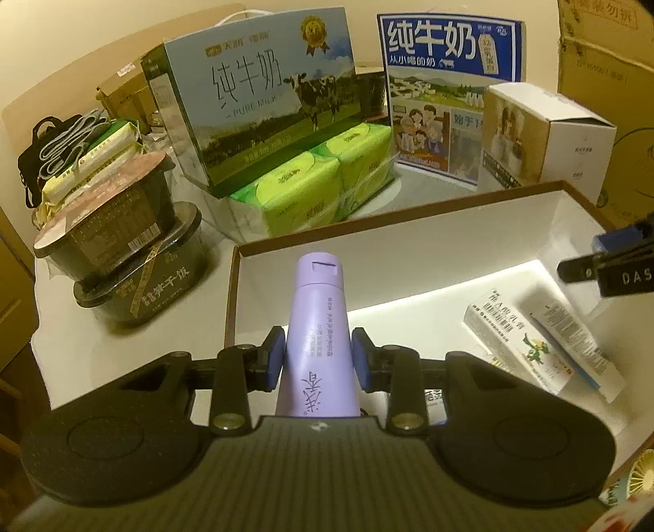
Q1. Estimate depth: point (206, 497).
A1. 3.8 cm.

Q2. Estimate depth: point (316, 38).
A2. 33.5 cm.

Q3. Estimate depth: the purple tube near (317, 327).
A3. 14.0 cm.

